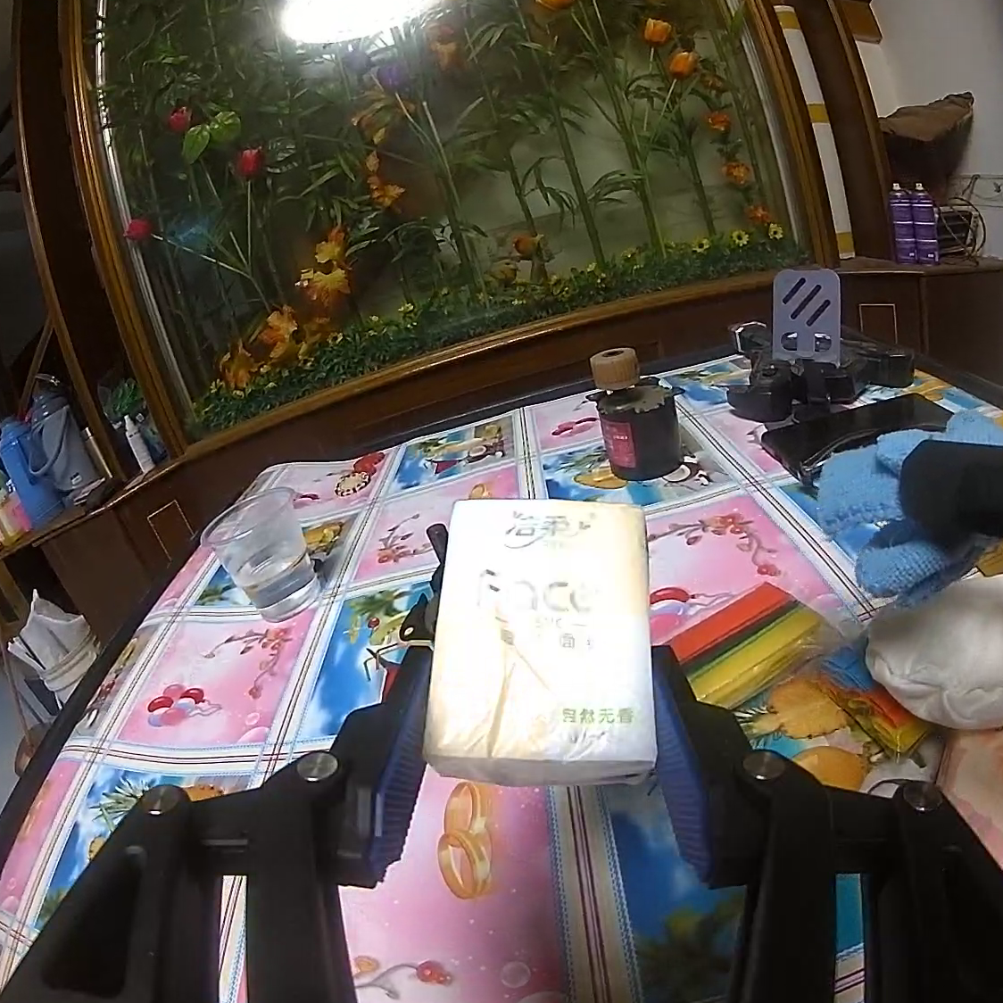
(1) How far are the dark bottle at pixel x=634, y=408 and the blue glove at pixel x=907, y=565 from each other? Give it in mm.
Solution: Approximately 280 mm
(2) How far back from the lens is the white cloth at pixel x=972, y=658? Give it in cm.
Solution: Approximately 13.0 cm
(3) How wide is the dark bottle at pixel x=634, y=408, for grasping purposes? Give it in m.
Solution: Approximately 0.057 m
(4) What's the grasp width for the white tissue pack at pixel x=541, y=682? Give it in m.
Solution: Approximately 0.046 m
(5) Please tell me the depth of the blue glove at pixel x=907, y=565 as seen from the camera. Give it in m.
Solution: Approximately 0.112 m
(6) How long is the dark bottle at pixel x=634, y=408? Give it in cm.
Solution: Approximately 9.7 cm
